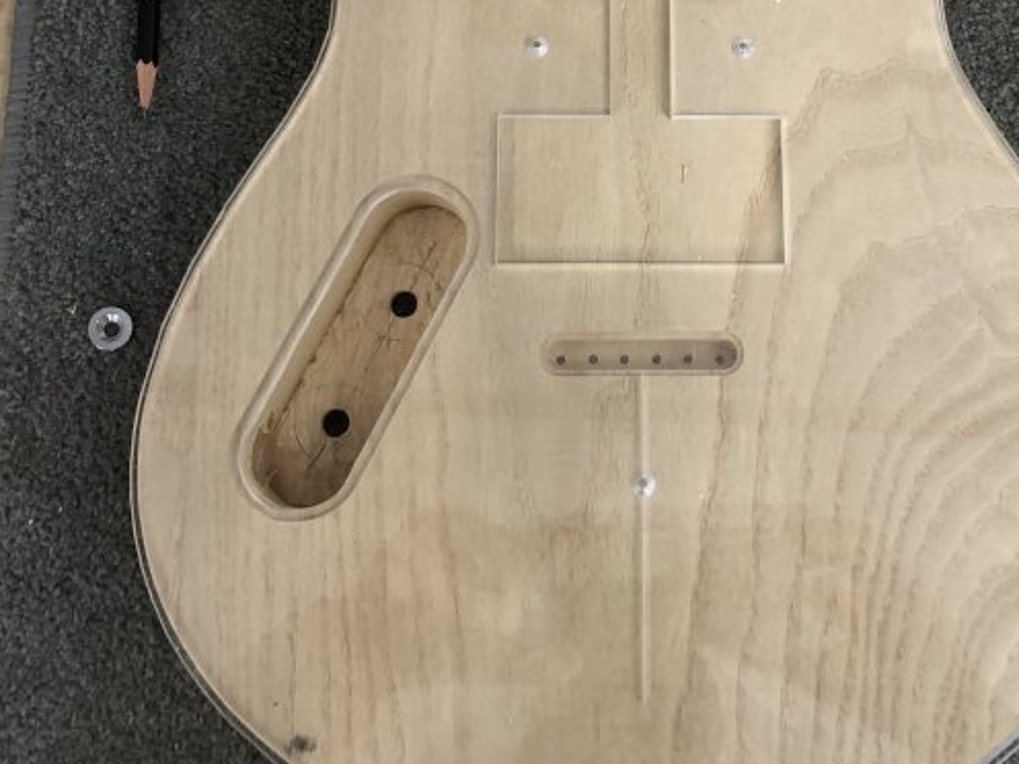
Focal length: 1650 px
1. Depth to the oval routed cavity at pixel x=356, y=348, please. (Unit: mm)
545 mm
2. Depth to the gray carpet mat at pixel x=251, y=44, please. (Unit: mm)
585 mm
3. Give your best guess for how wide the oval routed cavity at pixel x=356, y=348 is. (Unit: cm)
3.4 cm
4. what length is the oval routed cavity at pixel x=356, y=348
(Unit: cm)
11.1 cm
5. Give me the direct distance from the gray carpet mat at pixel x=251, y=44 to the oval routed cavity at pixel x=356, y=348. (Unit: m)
0.119 m
